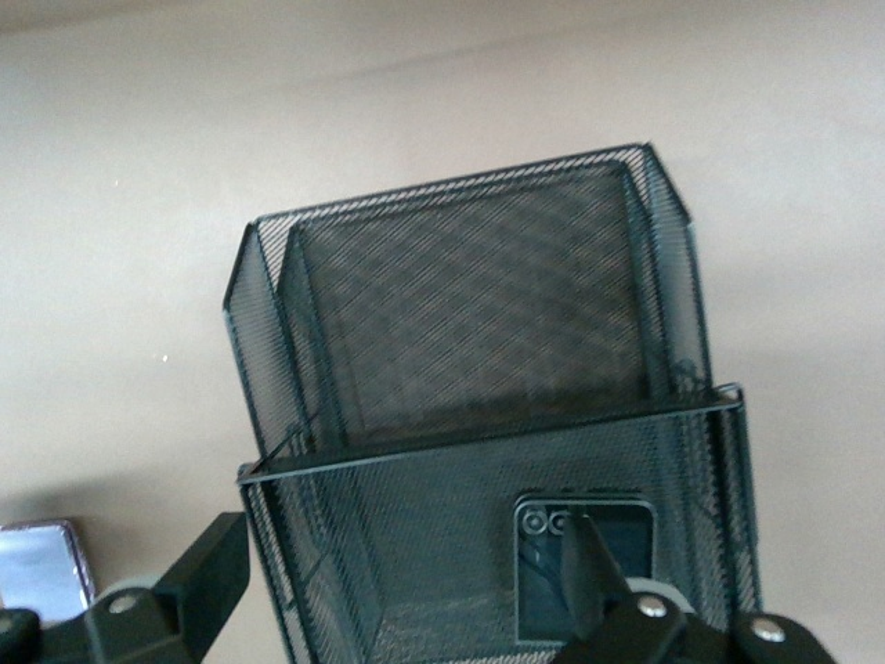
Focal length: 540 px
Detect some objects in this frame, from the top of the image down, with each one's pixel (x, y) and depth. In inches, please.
- black wire mesh basket: [423, 367]; 16.1 in
- dark smartphone: [627, 523]; 10.6 in

